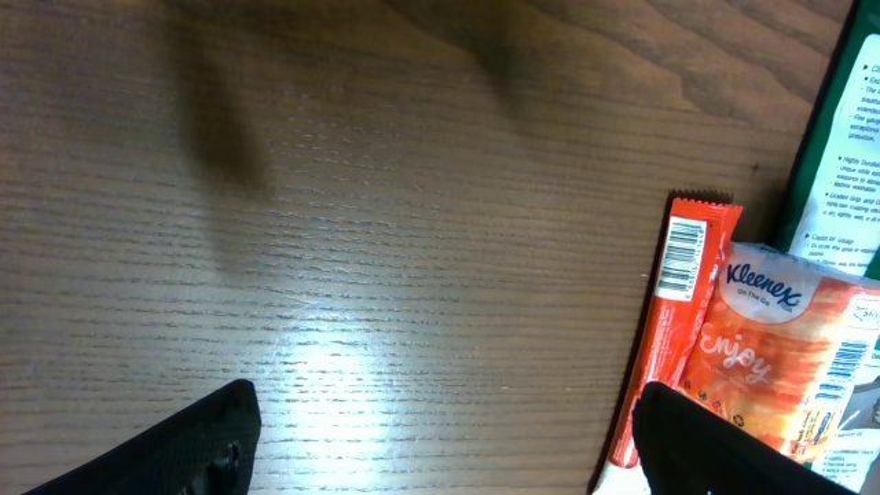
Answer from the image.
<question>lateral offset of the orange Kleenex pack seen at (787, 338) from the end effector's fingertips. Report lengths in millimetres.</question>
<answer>130 mm right</answer>
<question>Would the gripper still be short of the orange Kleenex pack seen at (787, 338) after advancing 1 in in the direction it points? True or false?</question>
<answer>true</answer>
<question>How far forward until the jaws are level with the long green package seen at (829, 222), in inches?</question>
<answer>4.2 in</answer>
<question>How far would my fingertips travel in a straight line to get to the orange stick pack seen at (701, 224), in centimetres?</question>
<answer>14.0 cm</answer>
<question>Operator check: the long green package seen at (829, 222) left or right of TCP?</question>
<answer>right</answer>
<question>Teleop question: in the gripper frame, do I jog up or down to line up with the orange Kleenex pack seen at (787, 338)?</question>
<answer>down</answer>
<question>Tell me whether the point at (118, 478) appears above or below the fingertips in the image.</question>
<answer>below</answer>
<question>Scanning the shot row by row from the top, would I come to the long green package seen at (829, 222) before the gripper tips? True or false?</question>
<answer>true</answer>
